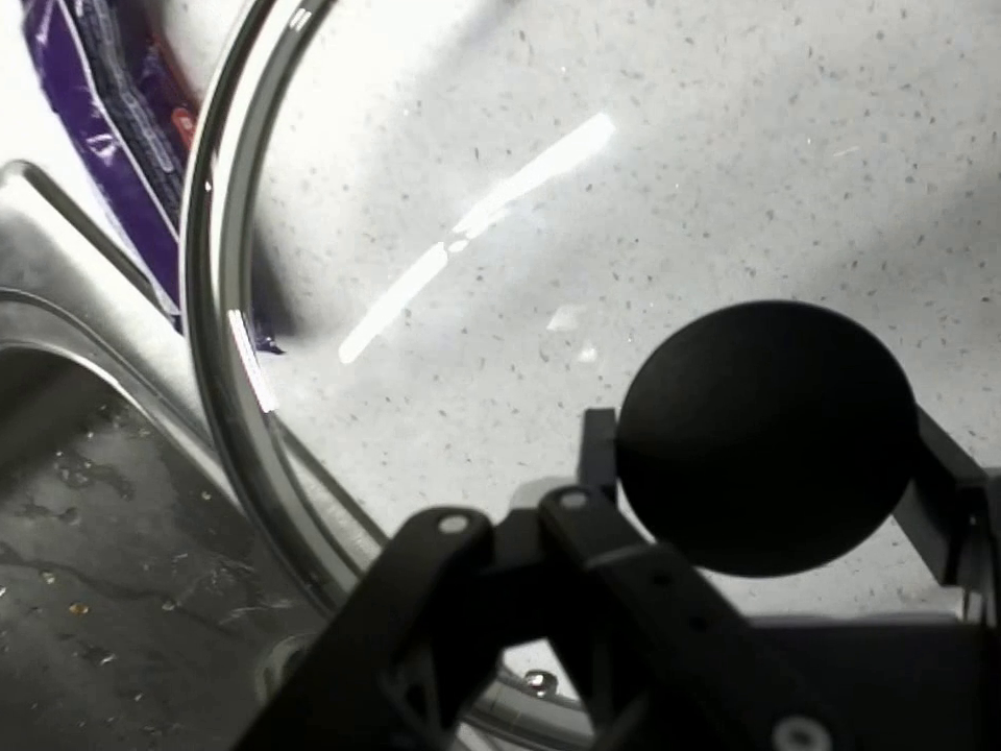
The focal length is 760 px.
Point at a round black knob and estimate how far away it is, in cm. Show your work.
Location: (767, 437)
Edge pixels: (698, 318), (835, 558)
Size in the image = sqrt((835 - 698)^2 + (558 - 318)^2) = 276 px
Actual size ≈ 5.4 cm
Depth = focal length * actual size / size in the image = 760 * 5.4 / 276 = 14.9 cm
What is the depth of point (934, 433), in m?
0.148
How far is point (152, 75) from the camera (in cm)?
24.3
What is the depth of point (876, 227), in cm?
25.4
